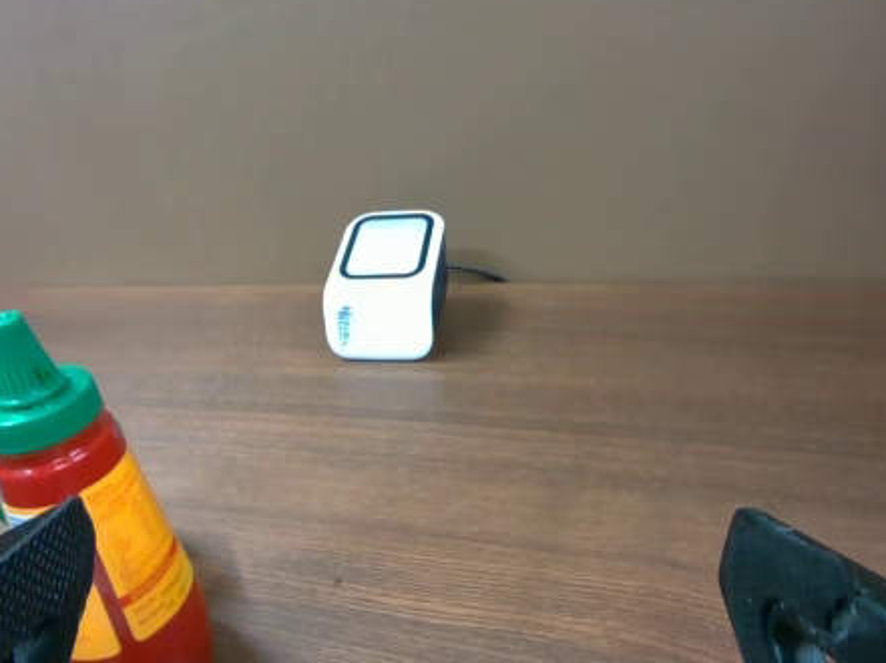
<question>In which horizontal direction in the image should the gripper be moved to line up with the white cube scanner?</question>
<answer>left</answer>
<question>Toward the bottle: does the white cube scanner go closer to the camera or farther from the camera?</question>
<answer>closer</answer>
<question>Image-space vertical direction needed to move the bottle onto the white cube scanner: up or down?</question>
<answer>up</answer>
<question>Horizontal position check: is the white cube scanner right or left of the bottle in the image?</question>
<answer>right</answer>
